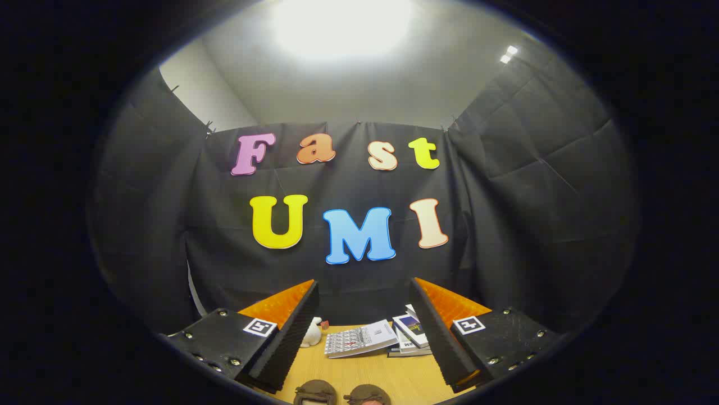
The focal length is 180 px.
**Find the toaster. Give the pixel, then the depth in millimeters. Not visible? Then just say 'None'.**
None

**Pixel [511, 226] vs pixel [253, 202]: is the first one farther from the camera? Yes or no?**
no

